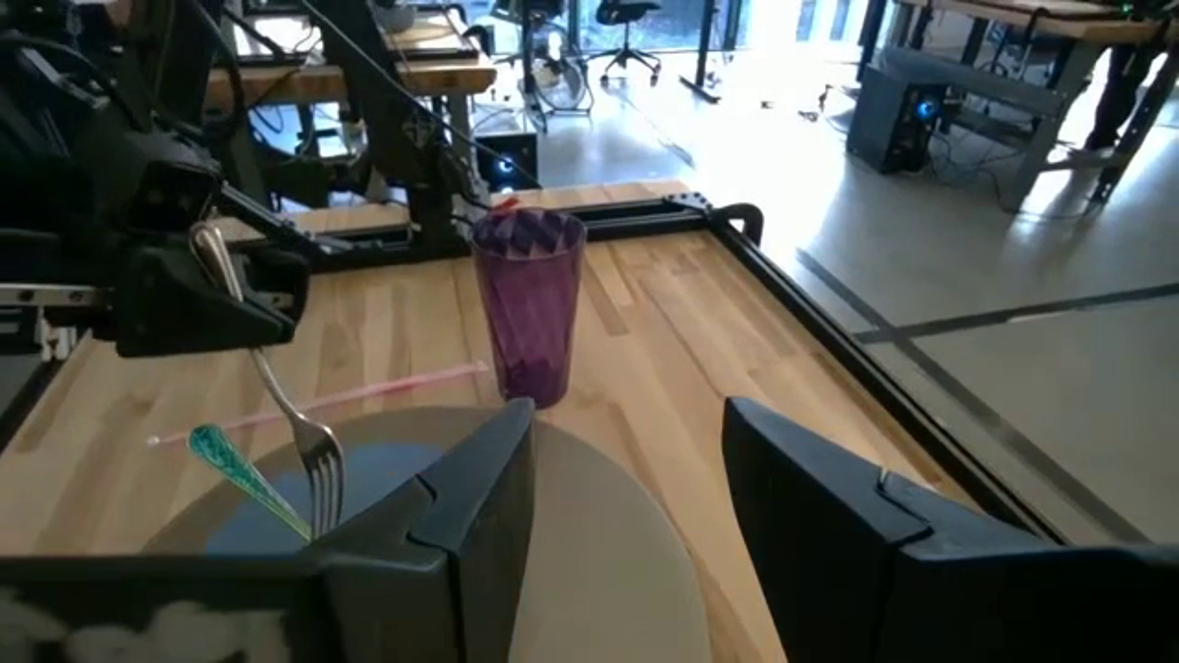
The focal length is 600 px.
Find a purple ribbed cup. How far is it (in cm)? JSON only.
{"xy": [525, 240], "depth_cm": 50.2}
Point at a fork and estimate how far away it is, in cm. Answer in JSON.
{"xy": [325, 448], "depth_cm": 32.7}
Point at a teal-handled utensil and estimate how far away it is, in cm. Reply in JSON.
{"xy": [210, 444], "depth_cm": 35.9}
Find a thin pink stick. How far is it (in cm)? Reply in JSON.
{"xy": [387, 387], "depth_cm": 54.7}
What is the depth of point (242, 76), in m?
1.464
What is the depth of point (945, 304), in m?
2.230
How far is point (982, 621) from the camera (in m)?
0.048
